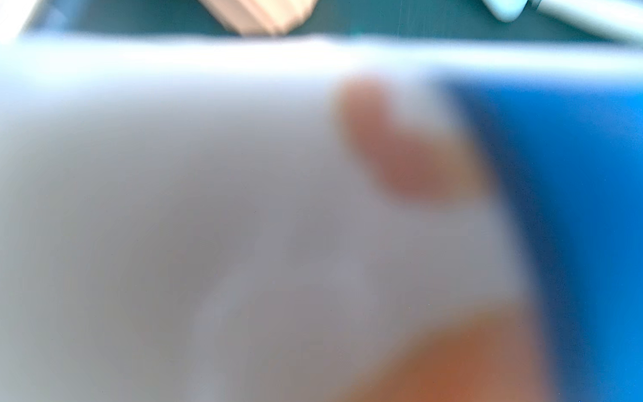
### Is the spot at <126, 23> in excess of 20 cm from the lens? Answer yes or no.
yes

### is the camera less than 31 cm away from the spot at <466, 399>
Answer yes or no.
yes

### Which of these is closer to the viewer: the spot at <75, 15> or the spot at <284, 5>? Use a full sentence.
Of the spot at <75, 15> and the spot at <284, 5>, the shallower in depth is the spot at <284, 5>.

